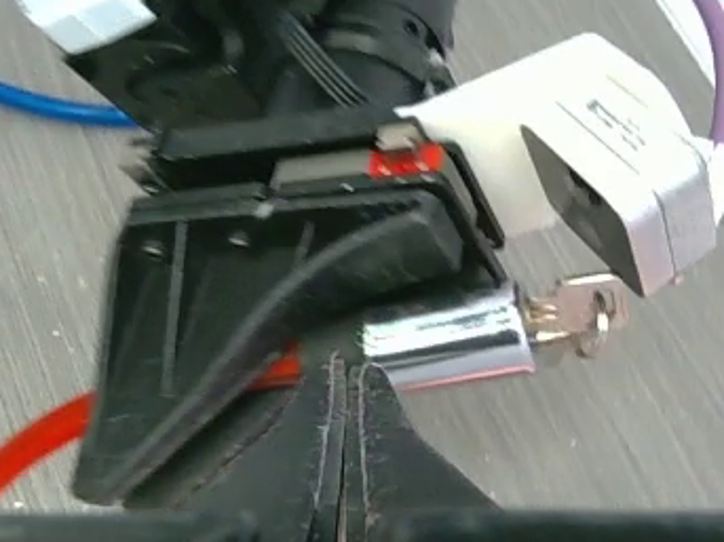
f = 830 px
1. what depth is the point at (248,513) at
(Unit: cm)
8.1 cm
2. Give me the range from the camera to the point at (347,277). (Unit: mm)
213 mm
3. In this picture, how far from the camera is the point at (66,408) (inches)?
10.0 in
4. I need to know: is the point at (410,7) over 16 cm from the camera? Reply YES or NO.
YES
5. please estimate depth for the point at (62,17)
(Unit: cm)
27.2 cm
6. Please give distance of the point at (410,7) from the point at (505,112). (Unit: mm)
76 mm
